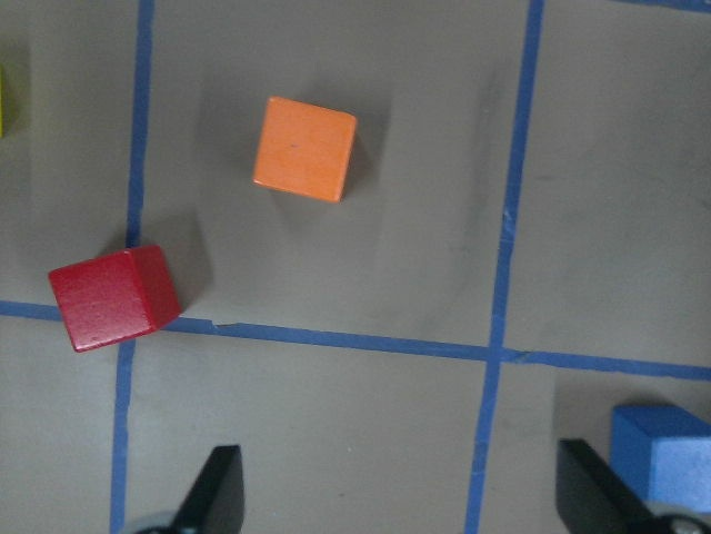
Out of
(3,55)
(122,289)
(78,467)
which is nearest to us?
(122,289)

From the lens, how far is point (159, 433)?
349 mm

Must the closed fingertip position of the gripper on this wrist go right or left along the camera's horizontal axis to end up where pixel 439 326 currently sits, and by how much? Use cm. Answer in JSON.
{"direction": "right", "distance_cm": 4.1}

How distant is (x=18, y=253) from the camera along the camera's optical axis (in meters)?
0.33

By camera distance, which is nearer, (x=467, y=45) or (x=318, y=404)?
(x=467, y=45)

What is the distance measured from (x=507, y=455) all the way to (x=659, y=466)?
9.3 cm

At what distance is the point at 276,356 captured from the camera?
0.34m

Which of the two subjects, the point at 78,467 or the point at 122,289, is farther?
the point at 78,467

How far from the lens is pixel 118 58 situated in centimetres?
32.1

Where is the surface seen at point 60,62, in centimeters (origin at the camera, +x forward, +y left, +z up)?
(32.1, 19.0, 12.6)

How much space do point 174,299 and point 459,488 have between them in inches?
9.15

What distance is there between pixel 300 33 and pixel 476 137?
5.08 inches

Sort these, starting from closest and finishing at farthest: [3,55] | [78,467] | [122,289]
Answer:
1. [122,289]
2. [3,55]
3. [78,467]

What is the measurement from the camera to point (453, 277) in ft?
1.12

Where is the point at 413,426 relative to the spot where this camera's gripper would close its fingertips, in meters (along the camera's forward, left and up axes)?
(0.192, -0.024, -0.052)

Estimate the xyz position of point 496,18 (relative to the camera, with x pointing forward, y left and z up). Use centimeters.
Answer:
(32.4, -8.5, 15.5)

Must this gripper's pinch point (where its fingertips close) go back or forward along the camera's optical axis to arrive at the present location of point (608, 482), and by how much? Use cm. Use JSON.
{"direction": "back", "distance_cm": 4.0}

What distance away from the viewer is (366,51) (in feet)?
1.06

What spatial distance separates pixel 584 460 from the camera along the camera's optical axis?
130 millimetres

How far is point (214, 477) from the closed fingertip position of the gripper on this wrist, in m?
0.06

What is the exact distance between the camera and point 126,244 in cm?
33.5

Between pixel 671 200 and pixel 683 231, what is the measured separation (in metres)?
0.02

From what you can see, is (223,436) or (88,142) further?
(223,436)

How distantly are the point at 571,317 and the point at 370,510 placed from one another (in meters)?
0.19

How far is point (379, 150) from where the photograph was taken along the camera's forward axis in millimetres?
331

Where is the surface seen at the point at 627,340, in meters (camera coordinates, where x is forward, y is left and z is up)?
(0.349, -0.180, -0.053)

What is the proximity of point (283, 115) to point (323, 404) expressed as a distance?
0.19m
